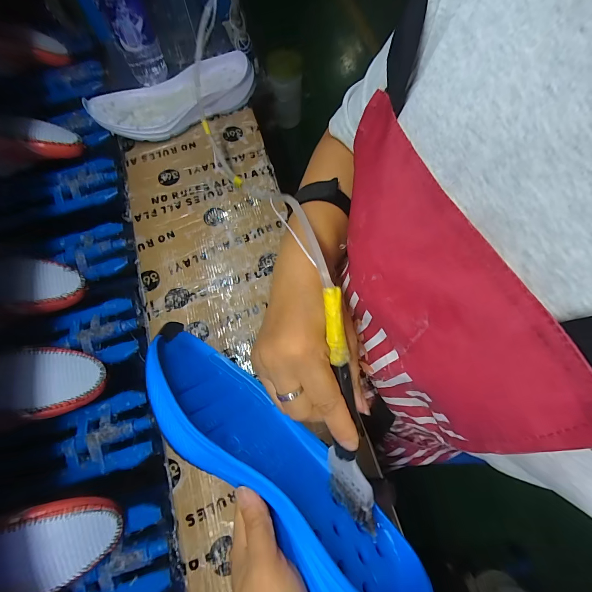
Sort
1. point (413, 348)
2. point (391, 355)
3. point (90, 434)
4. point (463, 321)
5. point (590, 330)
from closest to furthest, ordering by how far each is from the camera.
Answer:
point (590, 330)
point (463, 321)
point (413, 348)
point (391, 355)
point (90, 434)

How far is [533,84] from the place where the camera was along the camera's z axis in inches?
5.41

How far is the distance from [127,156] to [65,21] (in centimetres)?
35.1

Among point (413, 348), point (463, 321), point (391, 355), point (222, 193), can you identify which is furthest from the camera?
point (222, 193)

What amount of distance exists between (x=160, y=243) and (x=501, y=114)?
0.436 metres

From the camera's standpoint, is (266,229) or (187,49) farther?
(187,49)

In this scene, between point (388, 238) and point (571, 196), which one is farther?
point (388, 238)

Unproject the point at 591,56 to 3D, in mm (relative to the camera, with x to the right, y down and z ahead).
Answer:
(115, -93, 120)

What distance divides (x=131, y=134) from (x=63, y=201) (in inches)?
7.03

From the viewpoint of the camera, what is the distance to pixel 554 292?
0.139 m

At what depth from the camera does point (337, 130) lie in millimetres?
301

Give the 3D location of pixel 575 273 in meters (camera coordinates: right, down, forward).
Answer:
(0.121, -0.010, 0.133)

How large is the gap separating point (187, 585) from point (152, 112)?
67.1 cm

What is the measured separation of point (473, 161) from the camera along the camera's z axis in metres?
0.159

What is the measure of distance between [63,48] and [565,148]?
0.954m

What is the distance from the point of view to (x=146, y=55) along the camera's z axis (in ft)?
1.800

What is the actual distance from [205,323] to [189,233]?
0.150 meters

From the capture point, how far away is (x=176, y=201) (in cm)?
49.0

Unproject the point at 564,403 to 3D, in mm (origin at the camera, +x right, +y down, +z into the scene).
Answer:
(119, 48, 137)

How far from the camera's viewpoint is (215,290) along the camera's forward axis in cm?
43.4

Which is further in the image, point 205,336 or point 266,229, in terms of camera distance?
point 266,229

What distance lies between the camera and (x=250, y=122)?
547 mm

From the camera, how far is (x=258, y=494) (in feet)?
0.720
